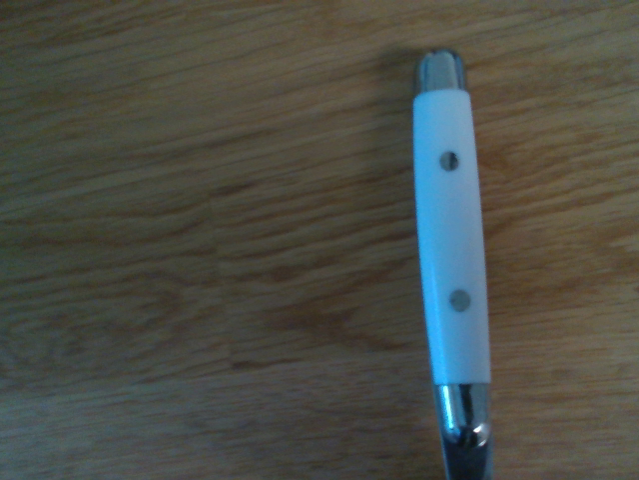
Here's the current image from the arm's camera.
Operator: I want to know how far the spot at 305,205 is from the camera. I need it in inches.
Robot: Estimated at 6.7 inches.
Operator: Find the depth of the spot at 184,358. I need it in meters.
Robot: 0.168 meters or so.
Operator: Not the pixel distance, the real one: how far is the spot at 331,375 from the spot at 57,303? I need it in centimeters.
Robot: It's about 8.1 centimeters.
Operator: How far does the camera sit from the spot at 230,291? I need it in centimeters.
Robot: The spot at 230,291 sits about 17.0 centimeters away.
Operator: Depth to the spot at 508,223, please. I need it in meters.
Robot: About 0.165 meters.
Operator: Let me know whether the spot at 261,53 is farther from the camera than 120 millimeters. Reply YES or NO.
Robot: YES
